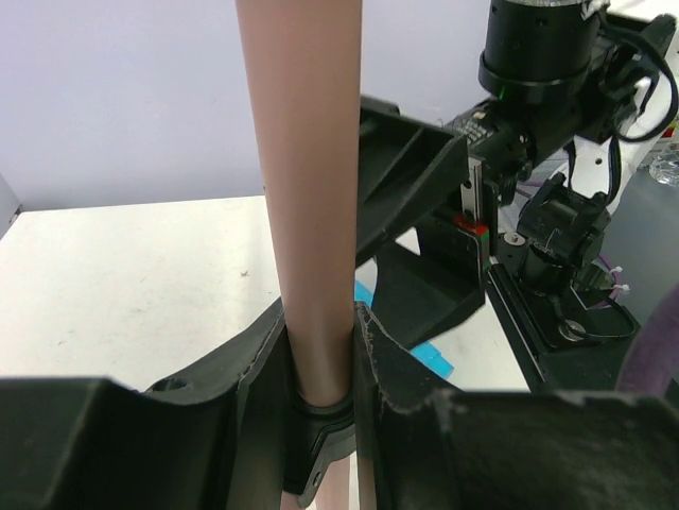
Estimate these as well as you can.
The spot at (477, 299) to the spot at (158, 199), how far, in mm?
That's roughly 659 millimetres.
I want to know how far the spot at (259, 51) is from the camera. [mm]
I'd say 66 millimetres.
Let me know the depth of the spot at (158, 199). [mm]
The spot at (158, 199) sits about 751 millimetres away.
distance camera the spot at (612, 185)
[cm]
The spot at (612, 185) sits about 40.8 centimetres away.
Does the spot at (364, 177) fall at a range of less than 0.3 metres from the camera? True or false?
True.
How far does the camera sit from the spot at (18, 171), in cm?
Approximately 68.8 centimetres.
